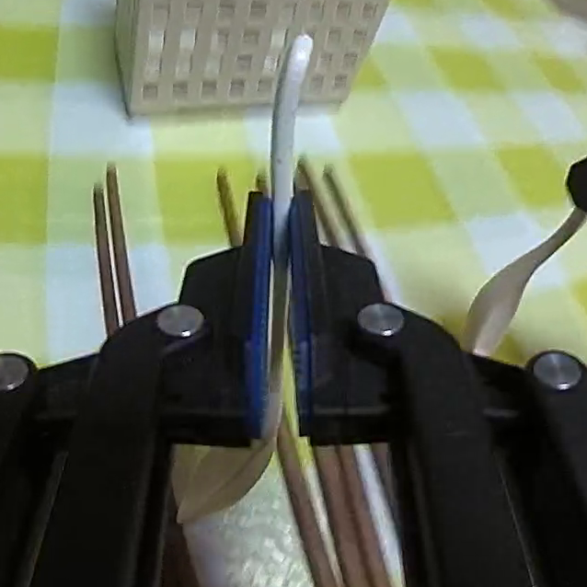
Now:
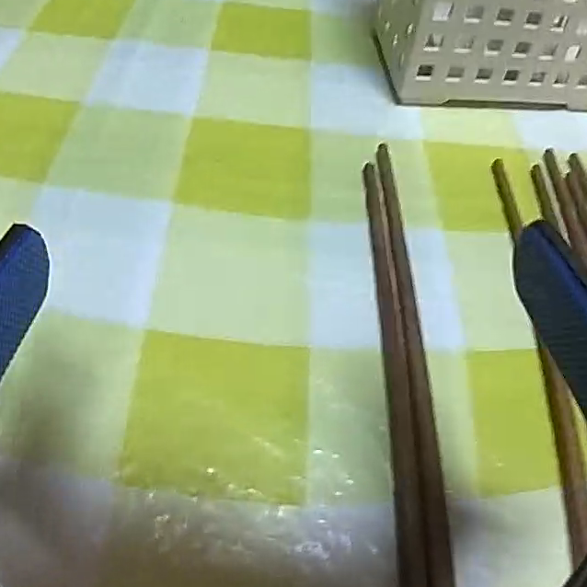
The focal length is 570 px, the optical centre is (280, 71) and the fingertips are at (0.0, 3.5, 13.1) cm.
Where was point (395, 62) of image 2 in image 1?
[128, 77]
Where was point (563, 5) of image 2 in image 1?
[280, 21]
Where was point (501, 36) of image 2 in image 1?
[220, 54]
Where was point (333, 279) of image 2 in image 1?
[68, 300]
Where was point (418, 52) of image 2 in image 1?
[140, 74]
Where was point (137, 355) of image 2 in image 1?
out of view
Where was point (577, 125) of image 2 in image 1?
[312, 126]
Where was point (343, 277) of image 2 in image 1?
[77, 297]
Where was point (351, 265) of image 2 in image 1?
[83, 286]
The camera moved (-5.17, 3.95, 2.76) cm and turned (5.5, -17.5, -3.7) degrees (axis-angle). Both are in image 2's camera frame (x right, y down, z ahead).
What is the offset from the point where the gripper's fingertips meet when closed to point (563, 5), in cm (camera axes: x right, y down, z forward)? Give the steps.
Same point in image 1: (280, 21)
Lens distortion: too large to triangulate
Depth: about 26.4 cm
Right of the camera: about 14.4 cm
Down from the camera: about -3.3 cm
Offset = (right, down, depth) - fingertips = (14.4, -3.3, 26.4) - (0.0, 3.5, 13.1) = (14.4, -6.8, 13.3) cm
If I closed now, would that point be between the fingertips? no
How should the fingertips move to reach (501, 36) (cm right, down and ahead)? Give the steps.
Same point in image 1: (220, 54)
Lens distortion: too large to triangulate
Depth: about 27.4 cm
Right of the camera: about 11.2 cm
Down from the camera: about -1.8 cm
Offset = (right, down, depth) - fingertips = (11.2, -1.8, 27.4) - (0.0, 3.5, 13.1) = (11.2, -5.3, 14.3) cm
If I closed now, would that point be between the fingertips? no
